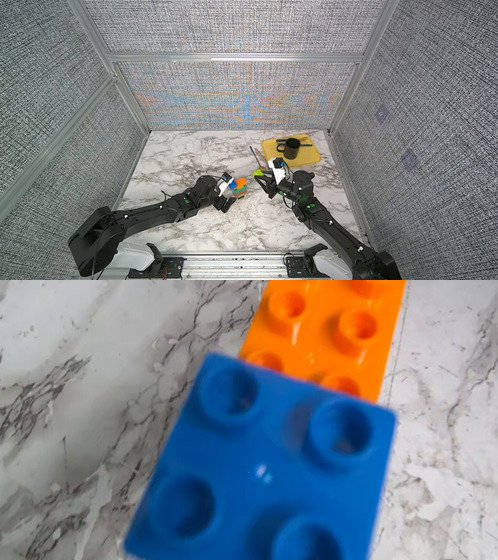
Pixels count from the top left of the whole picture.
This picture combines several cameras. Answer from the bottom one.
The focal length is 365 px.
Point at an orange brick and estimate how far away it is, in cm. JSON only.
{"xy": [327, 306], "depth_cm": 7.9}
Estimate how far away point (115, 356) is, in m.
0.22
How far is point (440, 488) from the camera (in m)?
0.19
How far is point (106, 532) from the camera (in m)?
0.18
